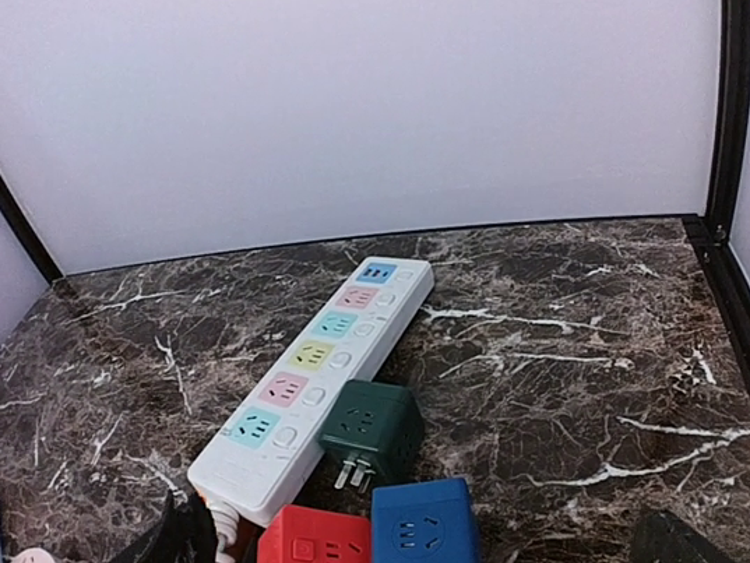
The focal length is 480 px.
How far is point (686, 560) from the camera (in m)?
0.07
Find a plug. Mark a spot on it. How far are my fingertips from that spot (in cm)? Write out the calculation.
Where the fingertips would meet: at (436, 544), depth ≈ 9.4 cm
Plug: at (373, 426), depth ≈ 31.5 cm
Forward = object depth − fingertip depth = 31.5 − 9.4 = 22.1 cm
Right of the fingertips ≈ -4.2 cm
Down from the fingertips ≈ 3.3 cm
Straight-line distance = √(forward² + right² + down²) = √(22.1² + (-4.2)² + 3.3²) = 22.7 cm
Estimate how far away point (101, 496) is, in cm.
36.7
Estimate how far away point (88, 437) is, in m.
0.43
